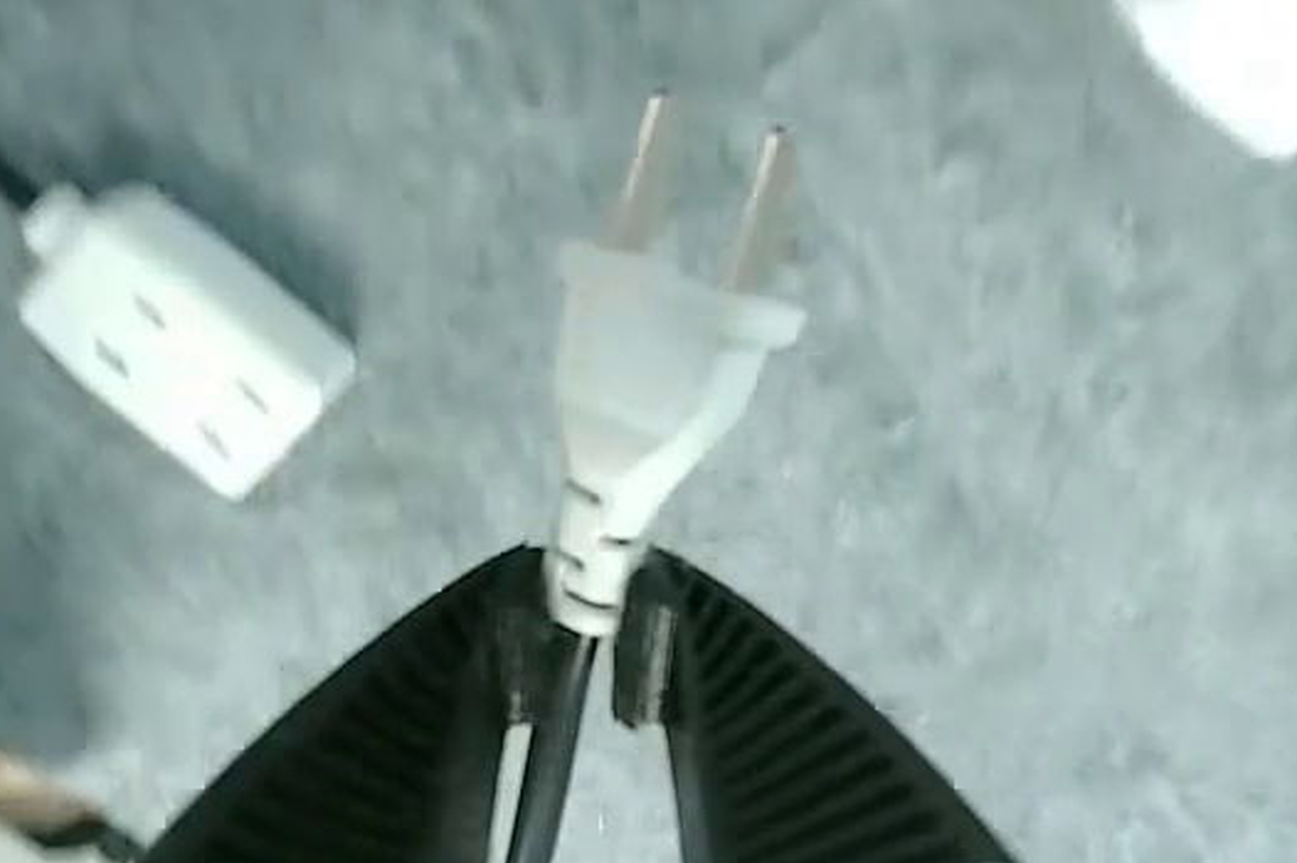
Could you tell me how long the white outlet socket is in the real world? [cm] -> 6.1
